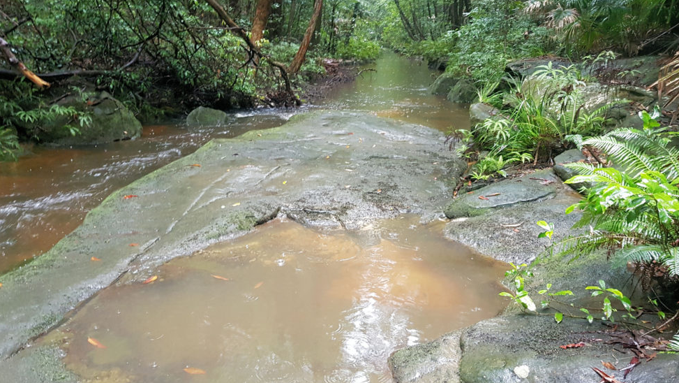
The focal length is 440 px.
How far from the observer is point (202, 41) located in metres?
8.82

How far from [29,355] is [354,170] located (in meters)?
3.79

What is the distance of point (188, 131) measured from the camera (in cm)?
823

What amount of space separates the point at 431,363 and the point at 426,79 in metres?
15.6

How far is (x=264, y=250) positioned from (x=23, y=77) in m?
5.36

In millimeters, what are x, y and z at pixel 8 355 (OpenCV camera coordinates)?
(-1838, 907, 2419)

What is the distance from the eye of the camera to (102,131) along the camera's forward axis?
7.27 meters

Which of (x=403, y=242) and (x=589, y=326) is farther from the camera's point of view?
(x=403, y=242)

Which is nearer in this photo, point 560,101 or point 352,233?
point 352,233

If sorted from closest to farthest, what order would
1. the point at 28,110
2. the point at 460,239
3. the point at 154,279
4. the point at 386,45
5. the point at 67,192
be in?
the point at 154,279 → the point at 460,239 → the point at 67,192 → the point at 28,110 → the point at 386,45

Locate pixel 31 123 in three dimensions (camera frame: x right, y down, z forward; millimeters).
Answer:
(-4826, -1064, 6851)

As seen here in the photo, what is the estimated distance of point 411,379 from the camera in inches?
87.7

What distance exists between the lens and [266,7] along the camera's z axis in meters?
12.9

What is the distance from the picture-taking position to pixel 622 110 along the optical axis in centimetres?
526

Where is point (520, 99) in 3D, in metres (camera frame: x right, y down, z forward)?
(2.66, -1.35, 6.47)

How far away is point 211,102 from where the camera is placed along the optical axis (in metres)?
9.88

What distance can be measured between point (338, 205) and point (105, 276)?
7.14 feet

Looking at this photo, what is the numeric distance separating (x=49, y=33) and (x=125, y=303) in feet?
24.2

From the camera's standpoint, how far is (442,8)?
33829 millimetres

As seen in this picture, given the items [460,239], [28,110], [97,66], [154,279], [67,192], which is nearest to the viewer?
[154,279]

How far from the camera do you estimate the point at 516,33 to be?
1210cm

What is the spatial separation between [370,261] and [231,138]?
14.7 ft

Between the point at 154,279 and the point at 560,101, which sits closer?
the point at 154,279
